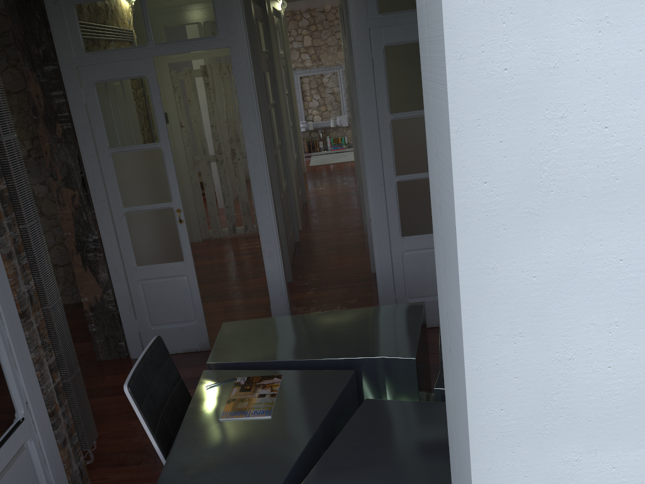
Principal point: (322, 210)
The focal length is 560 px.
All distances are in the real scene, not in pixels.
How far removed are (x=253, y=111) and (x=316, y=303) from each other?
187 cm

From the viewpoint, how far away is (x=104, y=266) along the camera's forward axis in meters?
4.11

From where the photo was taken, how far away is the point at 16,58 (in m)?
4.92

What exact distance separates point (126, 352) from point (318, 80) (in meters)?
8.66

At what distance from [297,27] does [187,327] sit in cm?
879

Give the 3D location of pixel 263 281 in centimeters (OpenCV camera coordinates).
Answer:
(-58, 69, 548)

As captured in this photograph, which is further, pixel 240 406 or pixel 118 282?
pixel 118 282

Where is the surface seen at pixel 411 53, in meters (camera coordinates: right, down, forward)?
(0.58, -1.03, 3.66)

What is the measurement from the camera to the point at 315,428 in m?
2.18

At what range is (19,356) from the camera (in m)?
2.39

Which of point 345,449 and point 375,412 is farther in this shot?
point 375,412

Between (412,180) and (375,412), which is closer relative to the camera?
(375,412)

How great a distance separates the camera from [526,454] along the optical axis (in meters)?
1.08

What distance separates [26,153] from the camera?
16.9 ft

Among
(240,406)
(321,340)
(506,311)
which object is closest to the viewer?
(506,311)

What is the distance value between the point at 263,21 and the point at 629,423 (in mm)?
5420

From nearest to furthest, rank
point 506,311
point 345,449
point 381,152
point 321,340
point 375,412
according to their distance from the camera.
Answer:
point 506,311 < point 345,449 < point 375,412 < point 321,340 < point 381,152

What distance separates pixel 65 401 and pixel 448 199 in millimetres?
2582

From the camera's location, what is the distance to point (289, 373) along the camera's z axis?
8.51 feet

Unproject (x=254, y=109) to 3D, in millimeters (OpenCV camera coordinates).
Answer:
(-457, -680, 3766)

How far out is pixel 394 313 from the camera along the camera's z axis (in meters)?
3.04

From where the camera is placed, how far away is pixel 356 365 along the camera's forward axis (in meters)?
2.66

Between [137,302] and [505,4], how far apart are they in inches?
151
